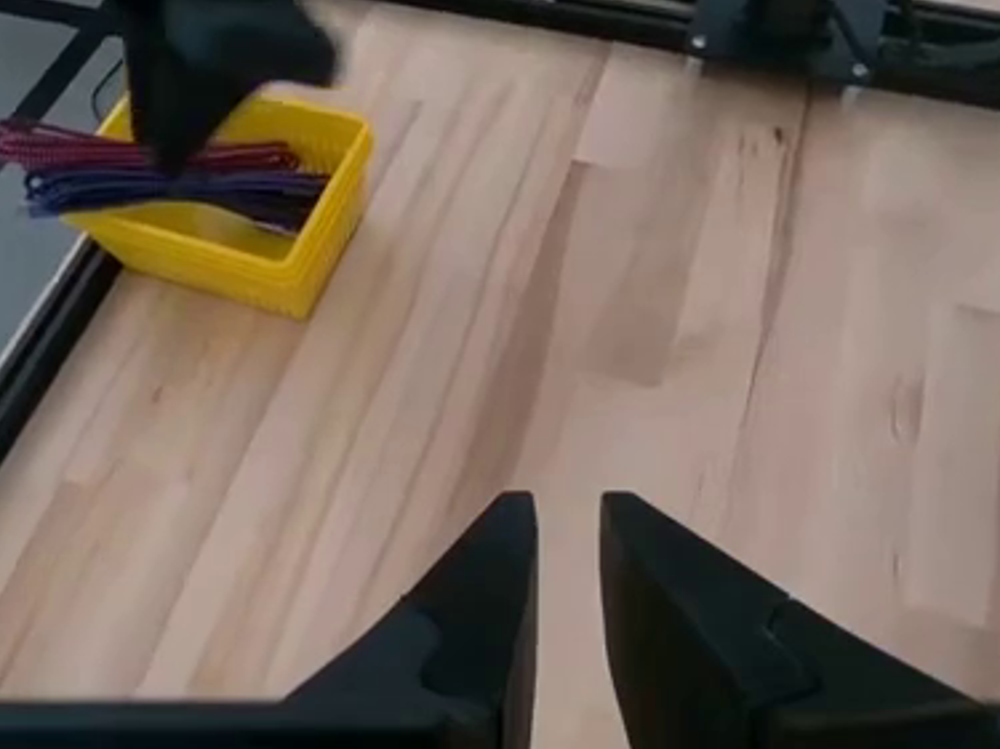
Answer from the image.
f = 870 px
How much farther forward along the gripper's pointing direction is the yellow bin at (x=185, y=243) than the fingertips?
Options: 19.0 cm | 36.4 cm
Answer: 36.4 cm
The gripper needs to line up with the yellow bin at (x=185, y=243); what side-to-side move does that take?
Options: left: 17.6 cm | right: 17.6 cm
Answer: left: 17.6 cm
